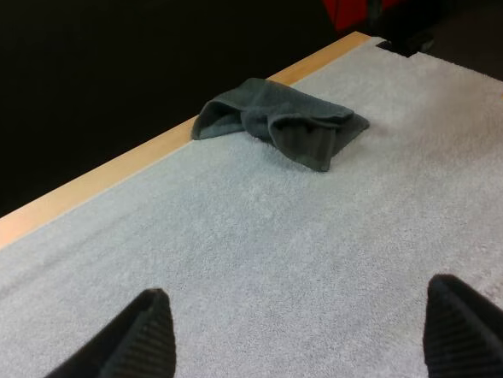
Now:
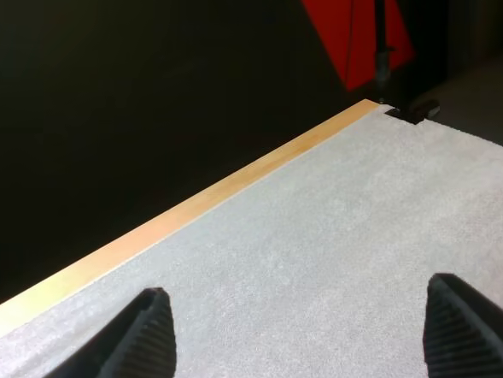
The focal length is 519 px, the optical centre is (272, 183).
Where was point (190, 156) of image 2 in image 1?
[171, 93]
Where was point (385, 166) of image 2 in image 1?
[375, 99]
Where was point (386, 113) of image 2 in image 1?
[377, 45]
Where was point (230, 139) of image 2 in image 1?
[213, 78]
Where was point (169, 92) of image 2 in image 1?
[148, 23]
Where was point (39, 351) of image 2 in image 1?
[7, 284]
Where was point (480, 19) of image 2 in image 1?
out of view
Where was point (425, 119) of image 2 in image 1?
[418, 52]
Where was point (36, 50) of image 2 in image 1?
out of view
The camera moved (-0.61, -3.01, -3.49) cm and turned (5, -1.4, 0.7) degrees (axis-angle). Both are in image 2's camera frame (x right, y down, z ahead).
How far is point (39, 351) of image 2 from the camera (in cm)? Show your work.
Same point in image 1: (7, 284)
Lens distortion: small
Without the rotation = (7, 284) rotated by (-5, 1.4, -0.7) degrees = (19, 334)
Shift in x = 19 - 39 = -20 px
Pixels from centre = 19 - 272 = -253 px
Depth = (focal length × move right - pixels from centre × move ahead) / shift = (519 × (-0.61) - (-253) × (-3.49)) / (-20) = (-316.59 - 882.97) / (-20) = -1199.56 / (-20) = 60.0 cm
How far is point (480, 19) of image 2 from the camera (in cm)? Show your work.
Same point in image 1: out of view, so can't triangulate
Depth by eye ≈ 151.5 cm
